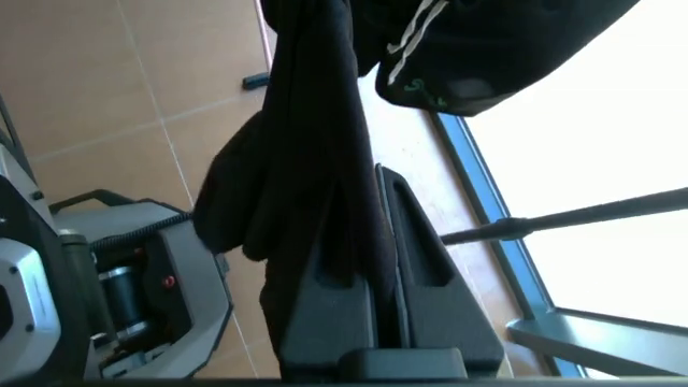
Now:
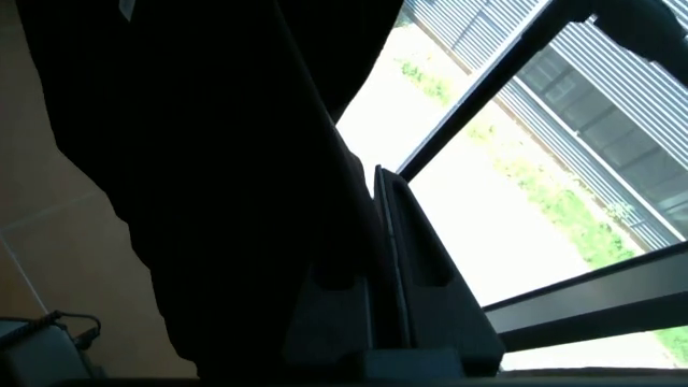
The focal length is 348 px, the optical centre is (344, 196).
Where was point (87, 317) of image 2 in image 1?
hidden
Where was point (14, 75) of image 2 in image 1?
out of view
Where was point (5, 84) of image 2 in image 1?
out of view
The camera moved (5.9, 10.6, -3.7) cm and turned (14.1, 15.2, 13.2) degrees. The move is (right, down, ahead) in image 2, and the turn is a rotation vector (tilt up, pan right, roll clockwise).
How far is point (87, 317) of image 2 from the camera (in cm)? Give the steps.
In image 1: hidden, so can't triangulate
Depth by eye ≈ 95.4 cm
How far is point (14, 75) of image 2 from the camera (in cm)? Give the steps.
In image 1: out of view, so can't triangulate
Depth by eye ≈ 122.5 cm
